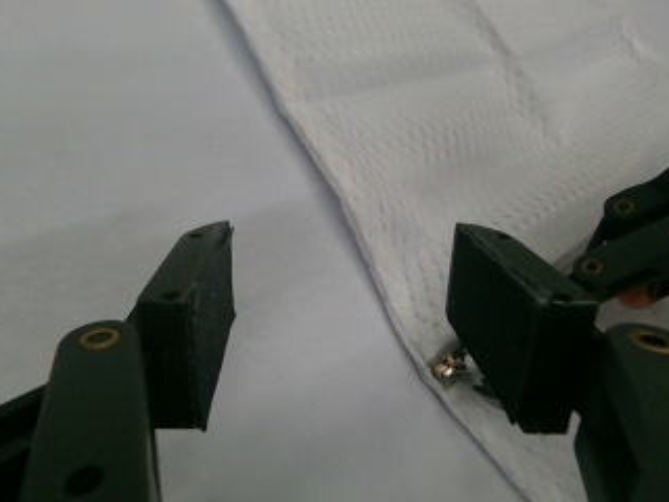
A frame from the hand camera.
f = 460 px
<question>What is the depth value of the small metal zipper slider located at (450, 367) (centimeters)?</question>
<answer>15.9</answer>
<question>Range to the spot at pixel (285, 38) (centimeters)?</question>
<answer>18.5</answer>
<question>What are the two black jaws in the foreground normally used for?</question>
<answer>They are used to grasp and hold objects.</answer>
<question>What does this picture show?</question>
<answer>A black two-jaw gripper is open above a white surface, with white mesh fabric and a small shiny metal piece at its edge near the right jaw.</answer>
